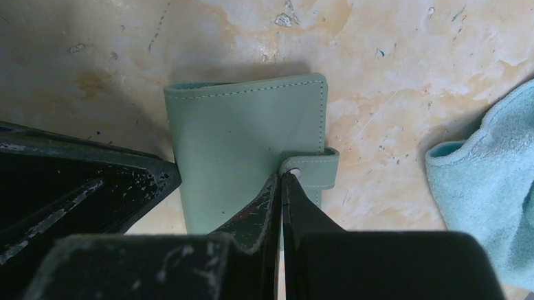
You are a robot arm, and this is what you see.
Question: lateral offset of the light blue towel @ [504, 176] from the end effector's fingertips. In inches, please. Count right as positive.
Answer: 6.2

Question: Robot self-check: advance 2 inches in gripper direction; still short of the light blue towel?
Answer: No.

